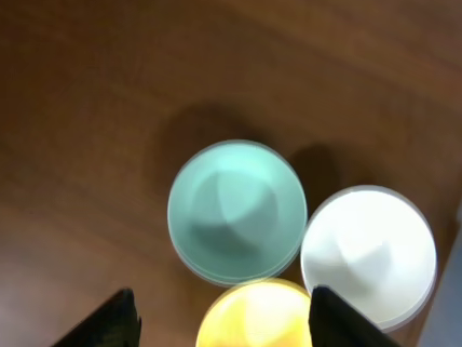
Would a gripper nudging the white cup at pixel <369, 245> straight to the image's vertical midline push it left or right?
Left.
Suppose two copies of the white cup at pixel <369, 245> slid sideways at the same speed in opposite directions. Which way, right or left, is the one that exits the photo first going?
Right.
